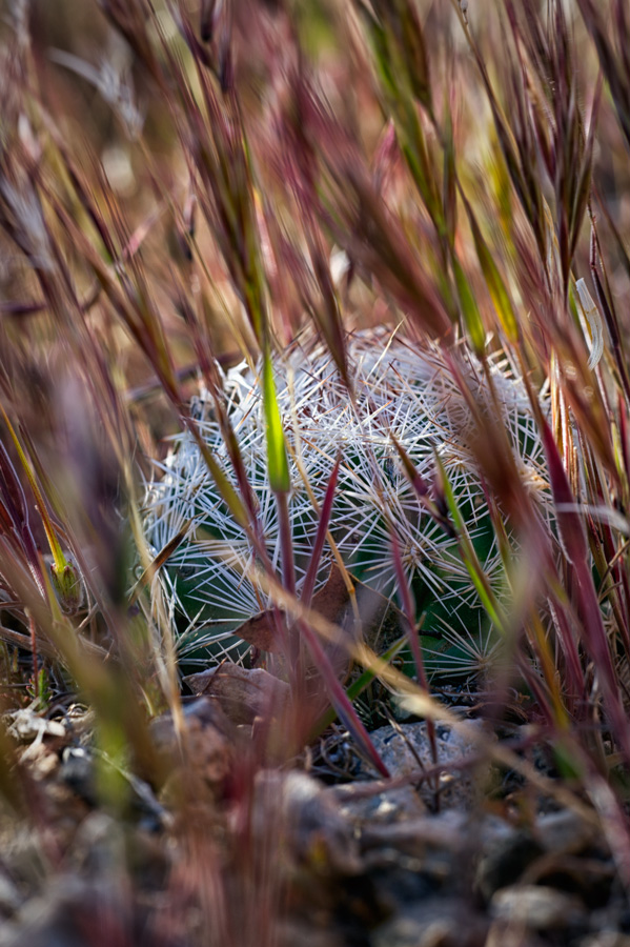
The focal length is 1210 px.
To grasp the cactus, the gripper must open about 0.071 metres.
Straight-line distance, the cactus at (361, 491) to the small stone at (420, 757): 0.049 metres.
